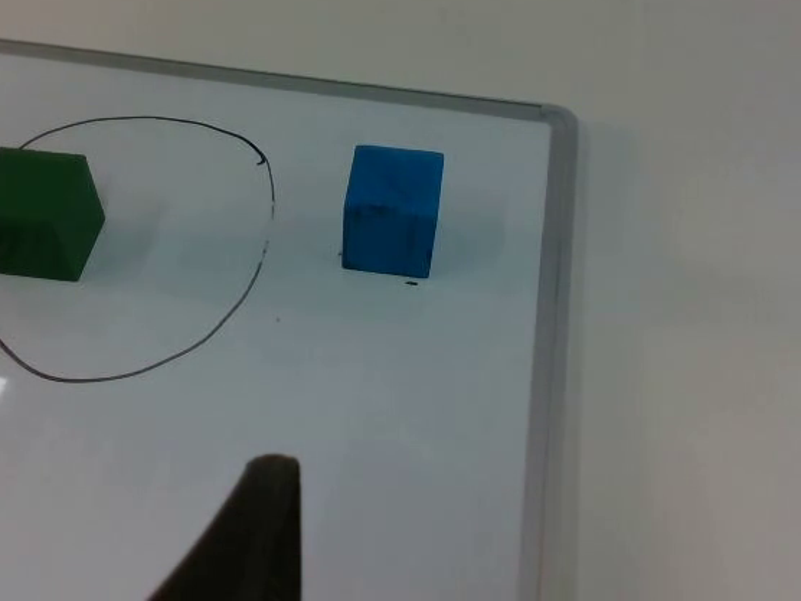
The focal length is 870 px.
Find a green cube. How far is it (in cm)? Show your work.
Pixel: (33, 212)
Edges: (27, 276), (41, 151)
Apparent size = √((41 − 27)² + (276 − 151)²) = 126 px
Real size ≈ 6.8 cm
Distance from the camera = focal length × real size / apparent size = 870 × 6.8 / 126 = 47.0 cm
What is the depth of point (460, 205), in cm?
52.0
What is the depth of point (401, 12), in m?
0.660
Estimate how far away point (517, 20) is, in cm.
65.2
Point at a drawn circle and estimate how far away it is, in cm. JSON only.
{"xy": [235, 205], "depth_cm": 52.1}
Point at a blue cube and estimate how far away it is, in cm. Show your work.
Pixel: (395, 183)
Edges: (384, 272), (398, 149)
Apparent size = √((398 − 384)² + (272 − 149)²) = 124 px
Real size ≈ 6.7 cm
Distance from the camera = focal length × real size / apparent size = 870 × 6.7 / 124 = 47.0 cm
